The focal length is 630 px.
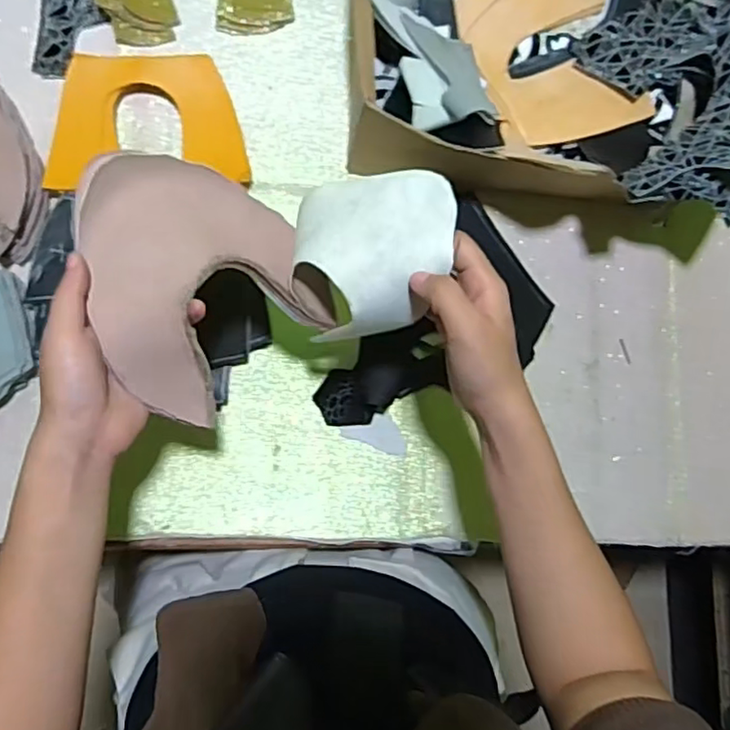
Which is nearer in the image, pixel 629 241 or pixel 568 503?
pixel 568 503

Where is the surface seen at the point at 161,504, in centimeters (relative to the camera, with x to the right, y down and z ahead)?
(-17.4, 12.0, 53.0)

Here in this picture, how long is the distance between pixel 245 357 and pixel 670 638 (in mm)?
1155

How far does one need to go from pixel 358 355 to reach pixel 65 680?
0.333 meters

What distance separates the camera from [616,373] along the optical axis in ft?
1.965

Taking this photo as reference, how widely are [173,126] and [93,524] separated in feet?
1.218

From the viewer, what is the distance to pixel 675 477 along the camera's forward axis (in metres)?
0.592

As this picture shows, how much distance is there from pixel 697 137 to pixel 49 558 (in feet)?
1.808

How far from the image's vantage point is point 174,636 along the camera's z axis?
1.163ft

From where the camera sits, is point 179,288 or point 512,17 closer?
point 179,288

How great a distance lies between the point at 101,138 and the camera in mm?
564

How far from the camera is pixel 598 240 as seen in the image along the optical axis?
0.617m

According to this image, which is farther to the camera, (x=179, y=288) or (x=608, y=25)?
(x=608, y=25)

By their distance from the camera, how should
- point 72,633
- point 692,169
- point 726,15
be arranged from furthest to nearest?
point 726,15 → point 692,169 → point 72,633

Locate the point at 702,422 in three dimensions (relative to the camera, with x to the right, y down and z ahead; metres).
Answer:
(0.322, 0.056, 0.600)

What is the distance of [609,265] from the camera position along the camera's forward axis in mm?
614

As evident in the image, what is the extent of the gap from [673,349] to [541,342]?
0.428 feet

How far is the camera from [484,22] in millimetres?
564

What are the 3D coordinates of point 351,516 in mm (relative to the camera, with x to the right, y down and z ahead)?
(-12, 135, 549)

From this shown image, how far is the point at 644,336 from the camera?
60.6 cm

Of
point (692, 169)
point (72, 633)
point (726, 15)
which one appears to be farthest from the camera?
point (726, 15)

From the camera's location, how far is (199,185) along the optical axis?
1.298ft

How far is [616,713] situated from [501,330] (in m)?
0.217
